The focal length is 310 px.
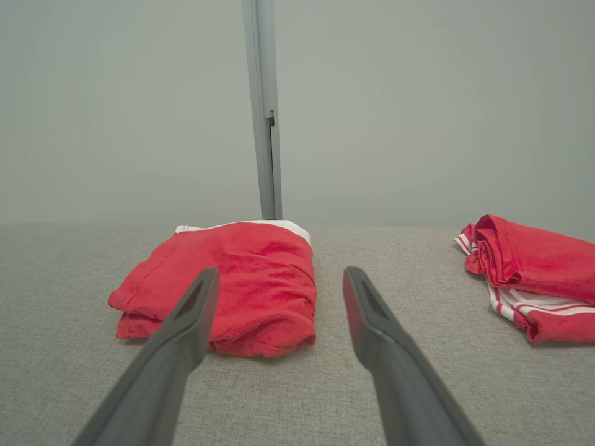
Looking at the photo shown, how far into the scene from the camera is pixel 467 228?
405mm

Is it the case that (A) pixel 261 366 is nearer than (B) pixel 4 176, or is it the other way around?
(A) pixel 261 366

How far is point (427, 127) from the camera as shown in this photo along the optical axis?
675mm

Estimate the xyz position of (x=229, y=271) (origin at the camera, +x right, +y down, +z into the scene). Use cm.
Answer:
(-6.1, 4.2, 26.5)

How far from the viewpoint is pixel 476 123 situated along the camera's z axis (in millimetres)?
662

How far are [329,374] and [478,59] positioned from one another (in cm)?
66.1

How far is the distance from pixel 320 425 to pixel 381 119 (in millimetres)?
626

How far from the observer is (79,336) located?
23.8 cm

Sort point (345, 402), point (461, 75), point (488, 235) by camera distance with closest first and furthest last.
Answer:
1. point (345, 402)
2. point (488, 235)
3. point (461, 75)

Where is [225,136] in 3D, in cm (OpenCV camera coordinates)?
(-17.6, -20.7, 74.4)

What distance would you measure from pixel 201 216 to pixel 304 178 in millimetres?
308

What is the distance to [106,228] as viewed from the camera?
470 millimetres

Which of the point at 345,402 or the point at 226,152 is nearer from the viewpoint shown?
the point at 345,402

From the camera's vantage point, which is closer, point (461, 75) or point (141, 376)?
point (141, 376)

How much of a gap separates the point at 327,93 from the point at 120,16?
47.7cm

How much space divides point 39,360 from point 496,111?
807 millimetres

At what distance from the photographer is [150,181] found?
810 millimetres

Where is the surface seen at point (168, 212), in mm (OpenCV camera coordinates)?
(-364, -29, 843)

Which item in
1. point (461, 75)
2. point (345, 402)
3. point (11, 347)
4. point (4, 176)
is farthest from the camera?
point (4, 176)

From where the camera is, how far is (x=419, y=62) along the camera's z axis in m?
0.631

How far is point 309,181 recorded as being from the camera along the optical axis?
0.751m

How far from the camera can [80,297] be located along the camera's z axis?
0.287 meters

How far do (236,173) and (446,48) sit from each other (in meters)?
0.507
